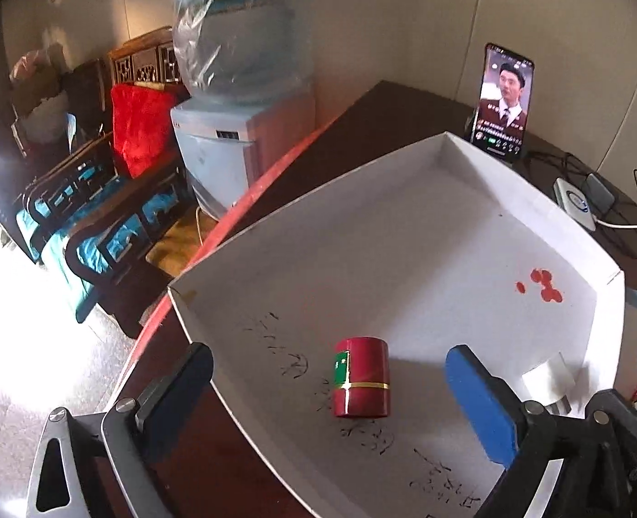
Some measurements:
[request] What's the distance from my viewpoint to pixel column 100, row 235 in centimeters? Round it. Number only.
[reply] 57
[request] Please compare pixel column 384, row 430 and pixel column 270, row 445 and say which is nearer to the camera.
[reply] pixel column 270, row 445
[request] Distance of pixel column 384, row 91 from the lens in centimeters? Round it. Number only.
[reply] 45
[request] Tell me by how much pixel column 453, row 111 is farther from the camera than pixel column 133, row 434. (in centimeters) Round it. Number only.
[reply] 37
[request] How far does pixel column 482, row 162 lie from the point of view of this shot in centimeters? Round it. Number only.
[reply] 25
